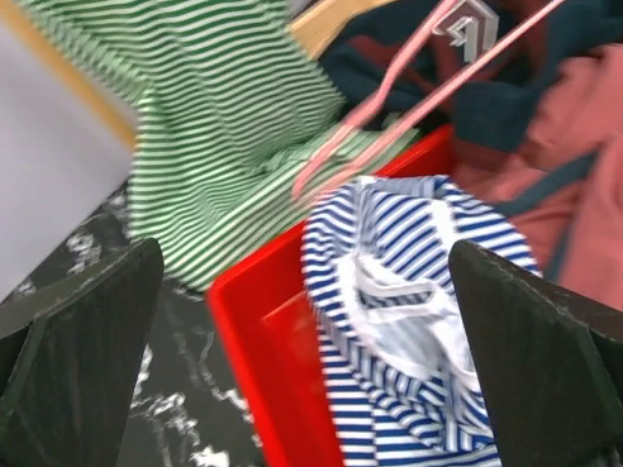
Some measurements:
Operator: Where is the red tray @ (257, 299) vertically in the frame compared to the striped cloth @ (404, 392), up or down?
a. up
b. down
Robot: a. up
Operator: In terms of the image's left and right, which way does the red tray @ (257, 299) go to reach the striped cloth @ (404, 392)?
a. left
b. right
Robot: b. right
Operator: Is advancing the gripper 1.9 centimetres enough to take its fingertips past the striped cloth @ (404, 392)?
a. Yes
b. No
Robot: b. No
Operator: So if the arm pushes the gripper 7.4 centimetres forward, do the fingertips end up past the red tray @ (257, 299) or not?
a. Yes
b. No
Robot: b. No
